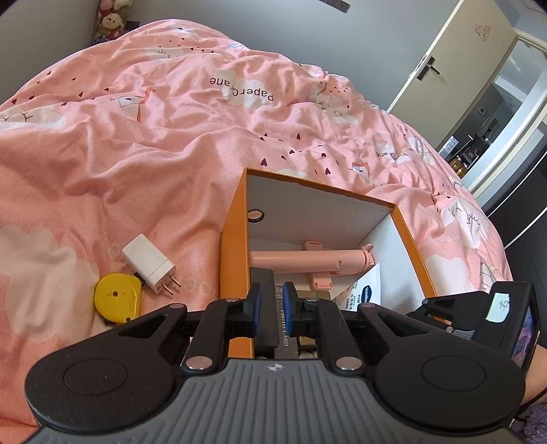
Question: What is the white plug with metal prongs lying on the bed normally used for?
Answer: Charging electronic devices

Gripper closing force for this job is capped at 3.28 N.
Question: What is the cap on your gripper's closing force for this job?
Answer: 3.28 N

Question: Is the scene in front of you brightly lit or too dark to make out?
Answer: Brightly lit

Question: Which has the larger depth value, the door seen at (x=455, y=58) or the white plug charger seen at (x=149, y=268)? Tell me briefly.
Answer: The door is the farther one.

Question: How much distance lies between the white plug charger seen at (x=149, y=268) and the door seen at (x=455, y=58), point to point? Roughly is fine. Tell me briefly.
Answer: Looks like 2556 mm.

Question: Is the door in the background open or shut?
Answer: Open

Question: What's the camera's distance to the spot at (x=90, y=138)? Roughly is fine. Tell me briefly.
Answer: About 242 mm from the camera.

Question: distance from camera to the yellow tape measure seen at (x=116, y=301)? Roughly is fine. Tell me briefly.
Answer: Close to 212 mm.

